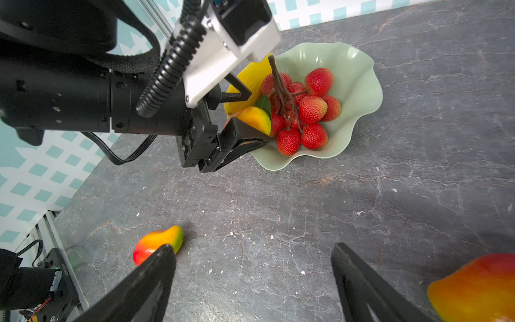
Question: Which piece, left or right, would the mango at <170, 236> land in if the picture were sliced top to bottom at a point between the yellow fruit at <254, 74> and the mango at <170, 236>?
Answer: left

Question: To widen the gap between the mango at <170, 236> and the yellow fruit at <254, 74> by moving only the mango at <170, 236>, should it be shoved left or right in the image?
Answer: left

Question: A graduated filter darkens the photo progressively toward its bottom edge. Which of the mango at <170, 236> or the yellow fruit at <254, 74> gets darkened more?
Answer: the mango

